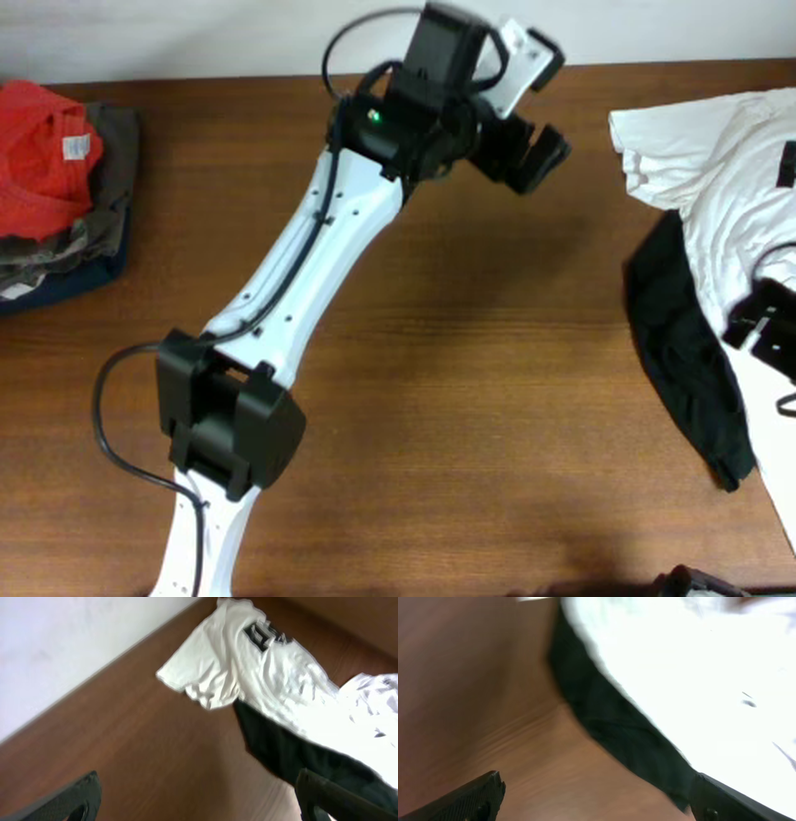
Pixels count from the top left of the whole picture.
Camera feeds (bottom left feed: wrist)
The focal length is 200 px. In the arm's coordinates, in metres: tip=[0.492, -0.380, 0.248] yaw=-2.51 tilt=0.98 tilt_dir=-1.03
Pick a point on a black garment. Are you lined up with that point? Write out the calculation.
Black garment: pixel (292, 753)
Going straight down, the gripper lands at: (177, 810)
Error right in the picture ≈ 0.205 m
Error up in the picture ≈ 0.096 m
Picture right, in the arm's axes = (cos(yaw), sin(yaw)) = (cos(-2.51), sin(-2.51)) = (-0.807, -0.590)
Picture up, in the arm's axes = (-sin(yaw), cos(yaw)) = (0.590, -0.807)
Move = error right × picture right + error up × picture up = 0.205 × (-0.807, -0.590) + 0.096 × (0.590, -0.807) = (-0.109, -0.198) m
New position = tip + move = (0.492, -0.380) + (-0.109, -0.198) = (0.383, -0.578) m
Length of the move = √((-0.109)² + (-0.198)²) = 0.226 m
Lined up (within 0.02 m)? 0.226 ≥ 0.02, so no
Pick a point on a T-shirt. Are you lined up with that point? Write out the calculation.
T-shirt: pixel (248, 666)
Going straight down, the gripper lands at: (177, 810)
Error right in the picture ≈ 0.139 m
Error up in the picture ≈ 0.287 m
Picture right, in the arm's axes = (cos(yaw), sin(yaw)) = (cos(-2.51), sin(-2.51)) = (-0.807, -0.590)
Picture up, in the arm's axes = (-sin(yaw), cos(yaw)) = (0.590, -0.807)
Move = error right × picture right + error up × picture up = 0.139 × (-0.807, -0.590) + 0.287 × (0.590, -0.807) = (0.057, -0.314) m
New position = tip + move = (0.492, -0.380) + (0.057, -0.314) = (0.549, -0.694) m
Length of the move = √(0.057² + (-0.314)²) = 0.319 m
Lined up (within 0.02 m)? 0.319 ≥ 0.02, so no
